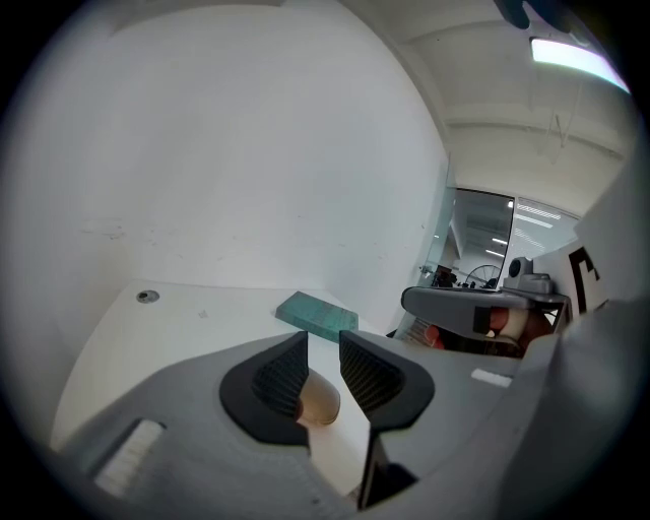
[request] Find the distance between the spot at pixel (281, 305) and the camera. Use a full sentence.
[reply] The estimated depth of the spot at pixel (281, 305) from the camera is 460 mm.
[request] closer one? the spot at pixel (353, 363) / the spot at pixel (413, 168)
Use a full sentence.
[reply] The nearer to the camera, of the spot at pixel (353, 363) and the spot at pixel (413, 168), is the spot at pixel (353, 363).
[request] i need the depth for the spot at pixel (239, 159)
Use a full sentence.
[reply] Seen from the camera, the spot at pixel (239, 159) lies at a depth of 408 mm.
